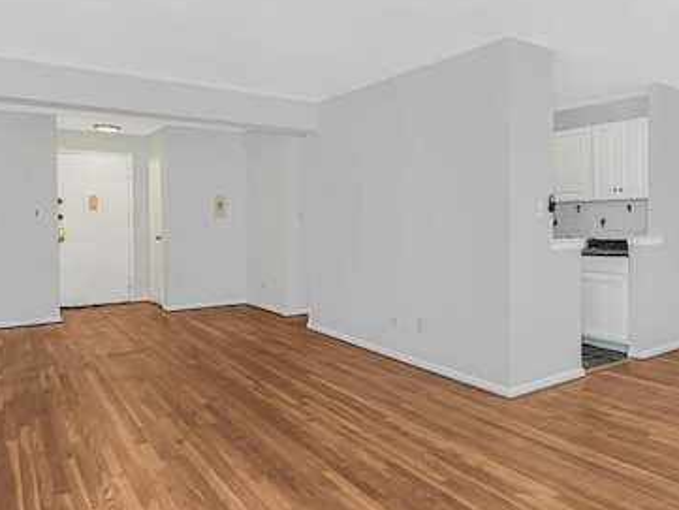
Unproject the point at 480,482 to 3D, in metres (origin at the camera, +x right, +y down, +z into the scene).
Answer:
(0.69, 1.09, 2.68)

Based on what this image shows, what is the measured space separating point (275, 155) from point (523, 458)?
570 cm

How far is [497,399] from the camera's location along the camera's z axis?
3.84 meters

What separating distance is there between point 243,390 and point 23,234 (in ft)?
14.0

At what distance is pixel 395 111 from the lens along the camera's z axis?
16.1ft

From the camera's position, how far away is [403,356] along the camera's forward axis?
4.95m

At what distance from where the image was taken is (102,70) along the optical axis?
4905 millimetres

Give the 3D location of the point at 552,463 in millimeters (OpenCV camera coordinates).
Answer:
(1114, 1081, 2831)

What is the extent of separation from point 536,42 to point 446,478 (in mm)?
3007

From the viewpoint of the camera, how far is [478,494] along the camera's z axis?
2.57 m

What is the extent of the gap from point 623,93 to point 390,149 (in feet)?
8.10

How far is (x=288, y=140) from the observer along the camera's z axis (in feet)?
24.7

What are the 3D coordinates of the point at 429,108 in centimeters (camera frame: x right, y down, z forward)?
(77, -123, 452)

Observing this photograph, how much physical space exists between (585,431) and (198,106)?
4274 millimetres

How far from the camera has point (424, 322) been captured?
15.4 feet

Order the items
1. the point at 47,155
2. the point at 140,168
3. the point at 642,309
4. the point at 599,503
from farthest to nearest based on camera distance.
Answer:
the point at 140,168
the point at 47,155
the point at 642,309
the point at 599,503

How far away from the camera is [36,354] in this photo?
18.5 feet

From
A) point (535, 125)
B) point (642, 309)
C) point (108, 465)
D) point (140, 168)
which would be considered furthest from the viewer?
point (140, 168)

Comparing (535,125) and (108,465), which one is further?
(535,125)

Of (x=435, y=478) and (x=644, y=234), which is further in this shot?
(x=644, y=234)

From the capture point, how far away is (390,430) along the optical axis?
3.40 metres

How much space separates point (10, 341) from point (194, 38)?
4006 millimetres

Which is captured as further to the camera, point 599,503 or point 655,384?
point 655,384
